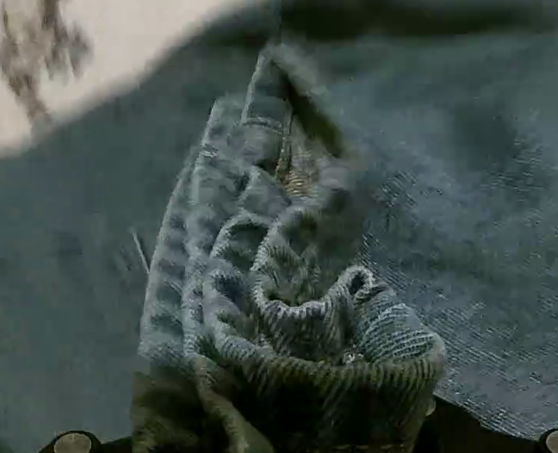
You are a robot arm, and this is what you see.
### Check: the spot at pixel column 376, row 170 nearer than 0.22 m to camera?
Yes.

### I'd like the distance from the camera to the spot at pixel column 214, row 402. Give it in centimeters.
I'd estimate 7.6 cm.

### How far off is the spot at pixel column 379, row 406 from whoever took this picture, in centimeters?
Looks like 7.4 cm.

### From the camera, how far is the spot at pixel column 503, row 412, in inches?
I'd say 3.7 in.

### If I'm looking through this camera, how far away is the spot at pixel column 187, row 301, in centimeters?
The camera is 9.3 cm from the spot at pixel column 187, row 301.

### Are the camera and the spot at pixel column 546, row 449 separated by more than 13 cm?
No.

